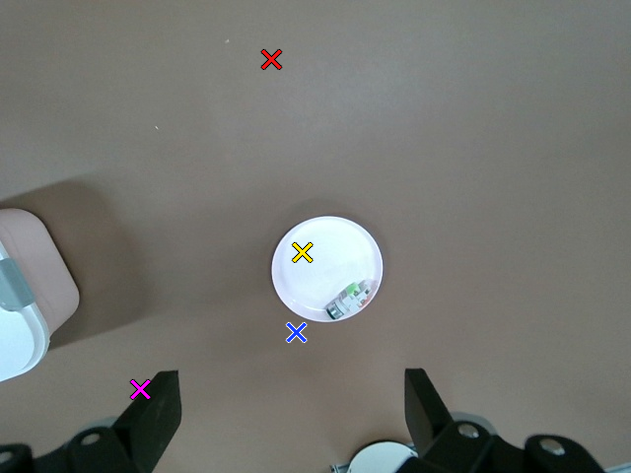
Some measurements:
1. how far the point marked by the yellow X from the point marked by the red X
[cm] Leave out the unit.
30.2
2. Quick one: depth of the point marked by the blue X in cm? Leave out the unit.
67.7
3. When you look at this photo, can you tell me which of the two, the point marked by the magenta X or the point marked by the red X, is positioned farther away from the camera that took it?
point marked by the magenta X
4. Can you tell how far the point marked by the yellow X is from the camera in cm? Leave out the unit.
63.5
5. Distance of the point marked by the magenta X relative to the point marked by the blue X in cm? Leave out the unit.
30.5
